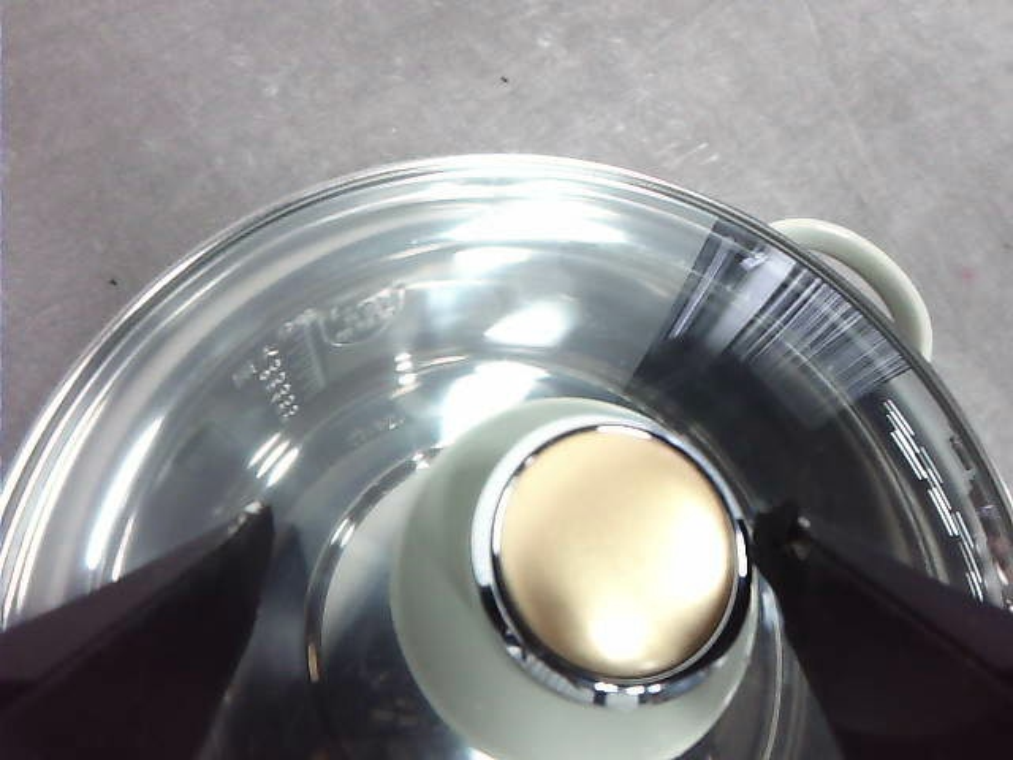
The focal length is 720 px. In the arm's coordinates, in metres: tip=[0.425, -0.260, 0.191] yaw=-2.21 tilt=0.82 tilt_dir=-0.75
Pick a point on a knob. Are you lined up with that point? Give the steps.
Knob: at (613, 556)
Spot straight below the gripper: (517, 526)
Gap right in the image: about 0.013 m
Gap up in the image: about -0.009 m
Image right, in the arm's axes = (cos(yaw), sin(yaw)) = (cos(-2.21), sin(-2.21)) = (-0.597, -0.803)
Image up, in the arm's axes = (-sin(yaw), cos(yaw)) = (0.803, -0.597)
Move = gap right * image right + gap up * image up = 0.013 * (-0.597, -0.803) + (-0.009) * (0.803, -0.597) = (-0.015, -0.005) m
New position = tip + move = (0.425, -0.260) + (-0.015, -0.005) = (0.410, -0.265) m
Length of the move = sqrt((-0.015)^2 + (-0.005)^2) = 0.016 m
Lined up (within 0.02 m)? 0.016 < 0.02, so yes
